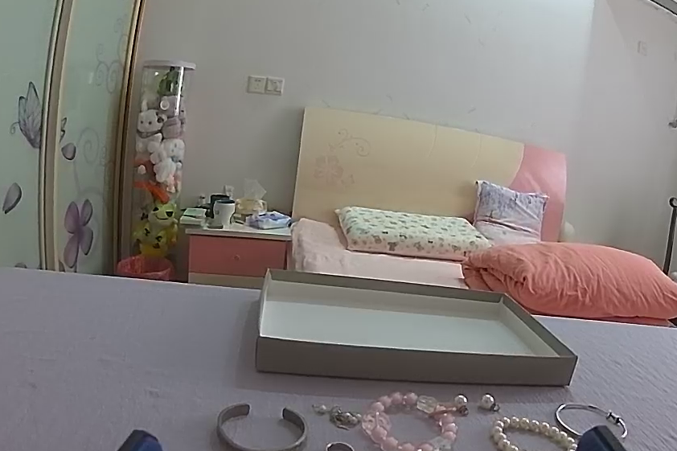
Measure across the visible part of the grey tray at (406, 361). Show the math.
Actual size ≈ 34.4 cm
Opposite edges: (256, 320), (560, 342)
Size in the image = √((560 − 256)² + (342 − 320)²) = 305 px
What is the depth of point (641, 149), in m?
2.719
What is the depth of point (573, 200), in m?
2.733
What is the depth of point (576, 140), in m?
2.609
